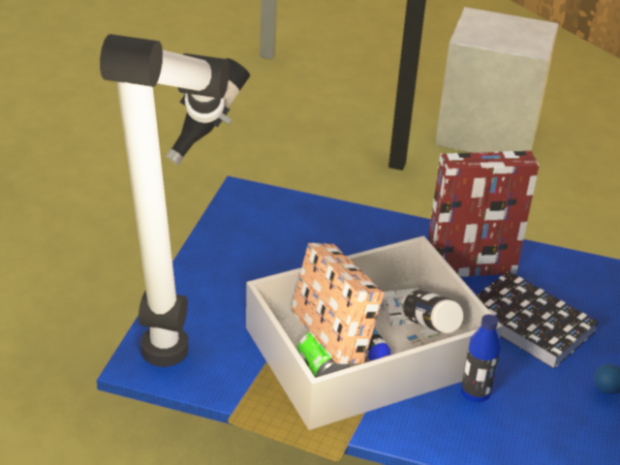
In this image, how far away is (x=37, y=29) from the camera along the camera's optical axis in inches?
179.99

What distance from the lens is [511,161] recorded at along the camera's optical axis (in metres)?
2.262

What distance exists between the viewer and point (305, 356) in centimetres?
212.4

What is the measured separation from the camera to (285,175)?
3824mm

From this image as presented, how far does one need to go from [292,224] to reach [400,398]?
1.910 ft

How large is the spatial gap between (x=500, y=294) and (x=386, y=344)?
308mm

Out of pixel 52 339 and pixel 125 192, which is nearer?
pixel 52 339

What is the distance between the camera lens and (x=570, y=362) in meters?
2.216

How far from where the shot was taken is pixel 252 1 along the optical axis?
487.4 centimetres

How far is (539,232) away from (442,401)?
5.359 feet

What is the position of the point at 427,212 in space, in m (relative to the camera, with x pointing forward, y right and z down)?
(3.695, 0.391, -0.066)

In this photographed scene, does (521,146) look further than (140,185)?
Yes

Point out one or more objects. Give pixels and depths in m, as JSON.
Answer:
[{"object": "box", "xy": [336, 303], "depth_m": 2.042}, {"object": "bottle", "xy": [481, 360], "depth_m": 2.050}]

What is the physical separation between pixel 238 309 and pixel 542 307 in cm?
62.6

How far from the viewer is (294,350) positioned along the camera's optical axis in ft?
6.666

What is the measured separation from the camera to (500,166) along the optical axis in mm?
2246

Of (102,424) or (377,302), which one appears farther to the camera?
(102,424)

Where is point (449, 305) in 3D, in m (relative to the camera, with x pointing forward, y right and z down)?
(2.126, 0.268, 0.140)
